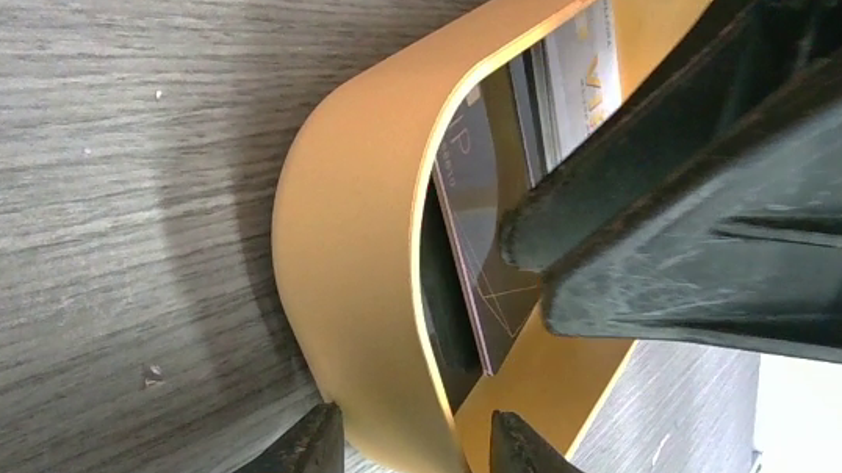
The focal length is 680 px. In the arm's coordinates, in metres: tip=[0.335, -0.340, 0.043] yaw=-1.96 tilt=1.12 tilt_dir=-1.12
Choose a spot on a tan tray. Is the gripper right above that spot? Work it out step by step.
Tan tray: pixel (352, 185)
Going straight down, the gripper lands at: (327, 403)
Error right in the picture ≈ -0.022 m (measured parallel to the ground, though from here the point appears right of the landing spot)
Error up in the picture ≈ 0.049 m
Picture right, in the arm's axes = (cos(yaw), sin(yaw)) = (cos(-1.96), sin(-1.96)) = (-0.379, -0.925)
Picture up, in the arm's axes = (-sin(yaw), cos(yaw)) = (0.925, -0.379)
Move = error right × picture right + error up × picture up = -0.022 × (-0.379, -0.925) + 0.049 × (0.925, -0.379) = (0.054, 0.002) m
Target = tip + move = (0.335, -0.340) + (0.054, 0.002) = (0.389, -0.338) m
Length of the move = √(0.054² + 0.002²) = 0.054 m
Lined up (within 0.02 m)? 0.054 ≥ 0.02, so no
